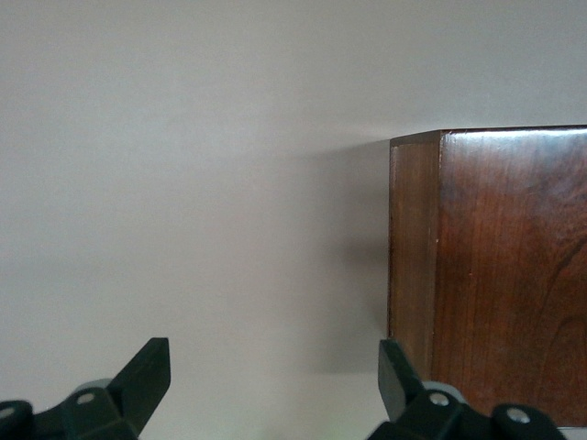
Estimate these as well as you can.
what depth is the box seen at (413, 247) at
18 in
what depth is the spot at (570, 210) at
14 in
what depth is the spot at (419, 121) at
22 in
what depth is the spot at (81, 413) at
4 in
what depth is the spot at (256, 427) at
26 in
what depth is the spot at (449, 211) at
14 in
